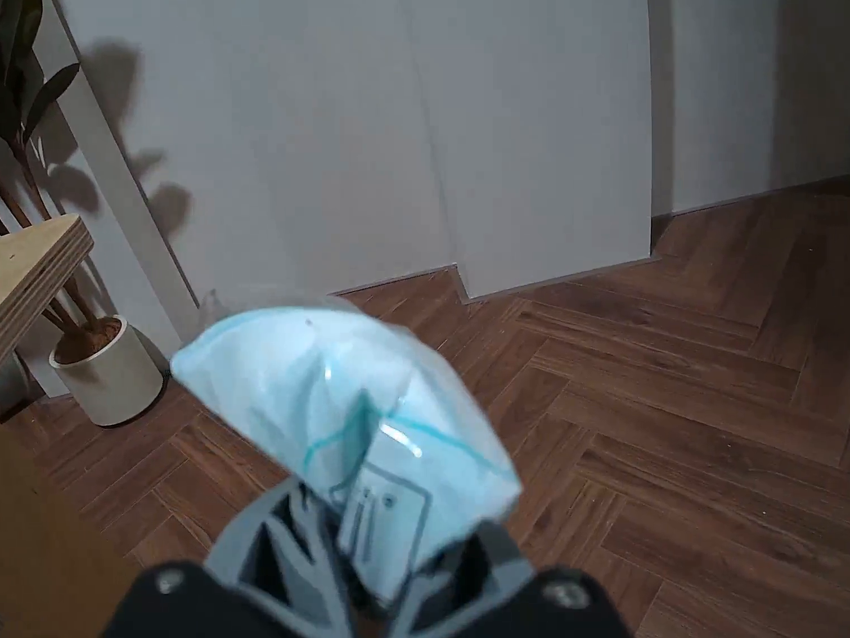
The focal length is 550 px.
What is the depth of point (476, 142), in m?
1.22
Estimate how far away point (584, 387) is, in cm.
109.2
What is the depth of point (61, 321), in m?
1.32
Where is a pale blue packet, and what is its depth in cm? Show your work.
Pixel: (340, 413)
Edge pixels: (255, 309), (463, 538)
Size in pixels = √((463 - 255)² + (538 - 309)²) = 309 px
True size ≈ 5.9 cm
Distance from the camera = focal length × true size / size in pixels = 550 × 5.9 / 309 = 10.5 cm
